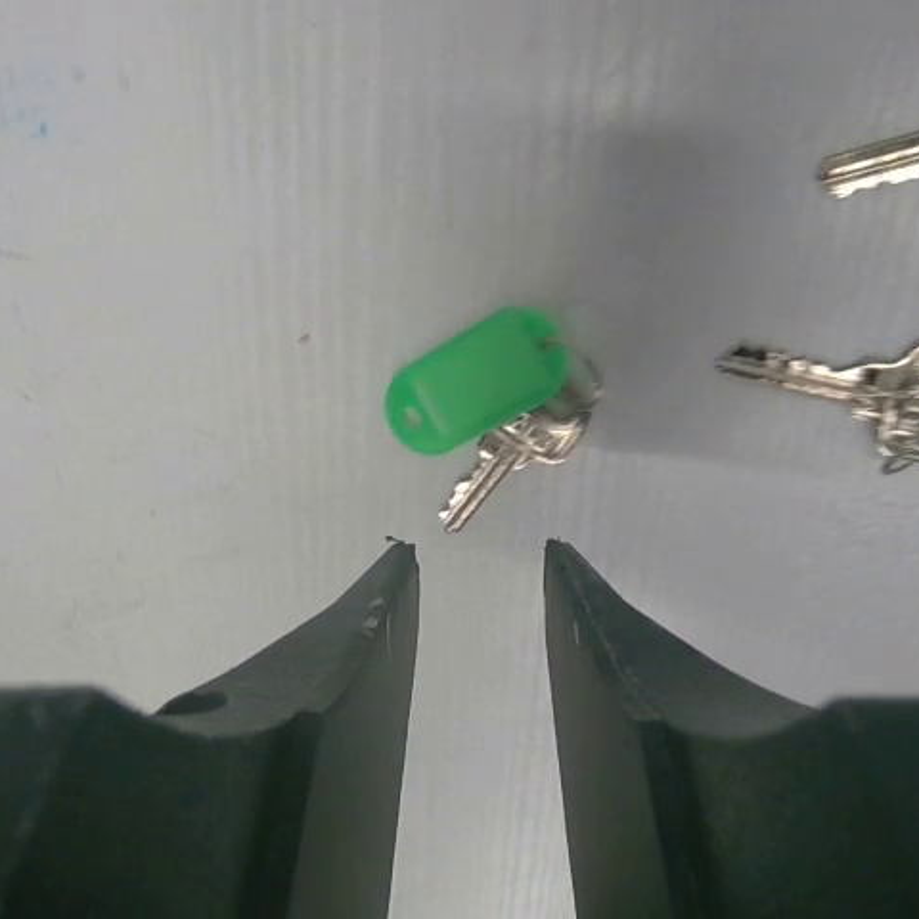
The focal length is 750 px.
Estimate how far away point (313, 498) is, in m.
0.21
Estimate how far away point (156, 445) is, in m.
0.22
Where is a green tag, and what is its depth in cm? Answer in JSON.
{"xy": [498, 368], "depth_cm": 16.8}
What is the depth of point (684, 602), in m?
0.19
